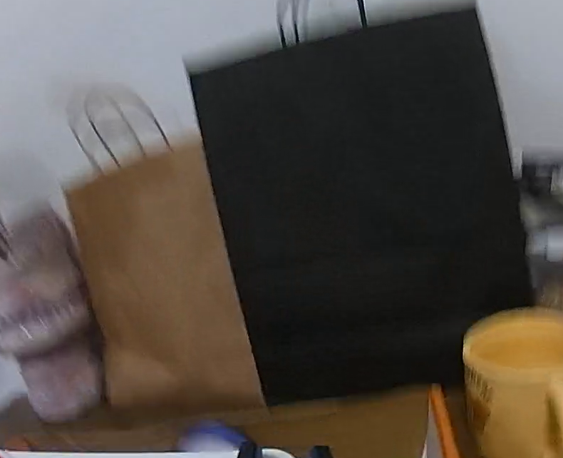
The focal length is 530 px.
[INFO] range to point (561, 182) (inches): 16.0
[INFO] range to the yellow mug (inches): 11.3
